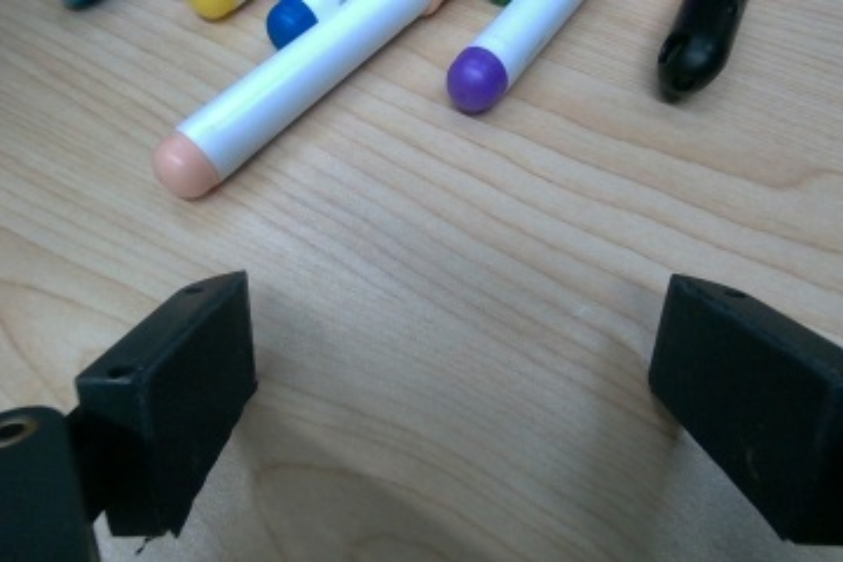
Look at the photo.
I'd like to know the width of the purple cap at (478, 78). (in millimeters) 15 millimeters
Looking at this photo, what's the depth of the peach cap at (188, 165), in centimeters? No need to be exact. 11 centimeters
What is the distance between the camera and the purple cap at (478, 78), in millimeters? 125 millimeters
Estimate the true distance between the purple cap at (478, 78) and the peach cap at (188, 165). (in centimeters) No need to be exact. 7 centimeters
